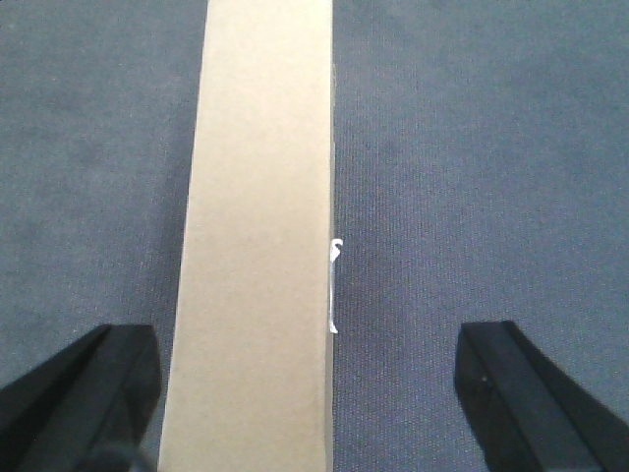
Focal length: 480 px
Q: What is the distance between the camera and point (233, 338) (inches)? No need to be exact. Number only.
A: 7
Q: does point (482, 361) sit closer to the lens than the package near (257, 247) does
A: Yep.
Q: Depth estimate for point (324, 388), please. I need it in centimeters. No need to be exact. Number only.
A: 16
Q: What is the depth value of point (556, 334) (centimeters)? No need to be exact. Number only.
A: 32
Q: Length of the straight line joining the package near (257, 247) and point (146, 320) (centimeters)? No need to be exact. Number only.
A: 17
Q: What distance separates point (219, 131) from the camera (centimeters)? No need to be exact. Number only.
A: 19
